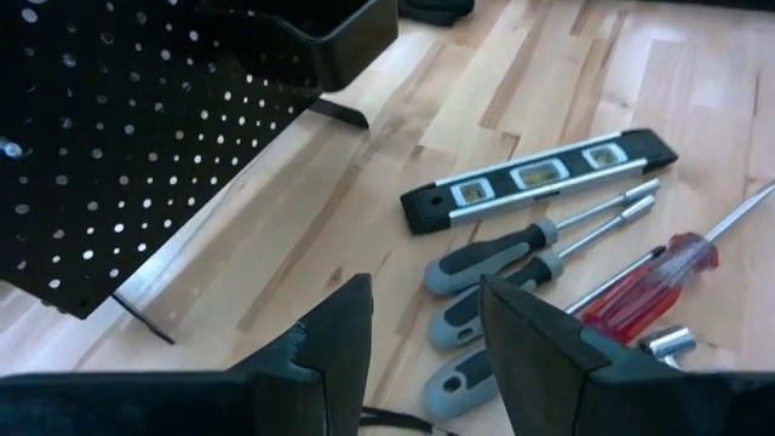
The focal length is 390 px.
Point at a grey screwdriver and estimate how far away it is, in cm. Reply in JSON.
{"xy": [461, 388], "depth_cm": 22.5}
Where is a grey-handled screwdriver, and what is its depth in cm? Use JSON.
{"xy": [482, 258], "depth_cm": 27.1}
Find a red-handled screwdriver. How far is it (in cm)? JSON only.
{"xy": [642, 297], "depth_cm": 24.4}
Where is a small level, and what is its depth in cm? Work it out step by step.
Pixel: (579, 167)
Edge pixels: (405, 214), (665, 144)
Apparent size = √((665 − 405)² + (214 − 144)²) = 269 px
Real size ≈ 22.8 cm
Distance from the camera = focal length × real size ÷ apparent size = 390 × 22.8 ÷ 269 = 33.1 cm
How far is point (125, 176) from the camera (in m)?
0.279
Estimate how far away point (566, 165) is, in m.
0.325
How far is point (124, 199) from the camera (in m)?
0.283
